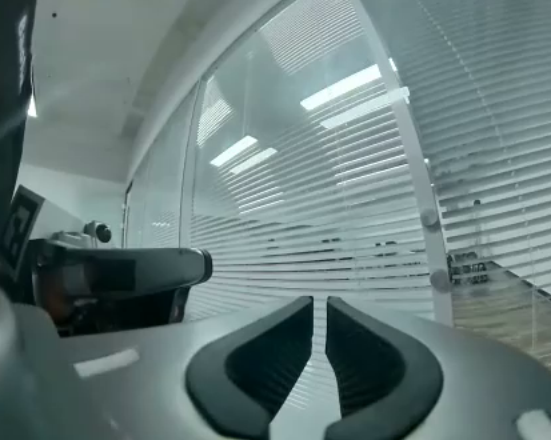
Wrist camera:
Judging by eye, the spot at pixel column 170, row 143 is 133.2 centimeters from the camera.
Between the spot at pixel column 200, row 150 and the spot at pixel column 426, row 220, the one that comes first in depth is the spot at pixel column 426, row 220.
The distance between the camera and the spot at pixel column 239, row 119 comes out to 72.5 centimeters.
The distance between the lens and the spot at pixel column 351, row 120 is 40.6 centimeters.
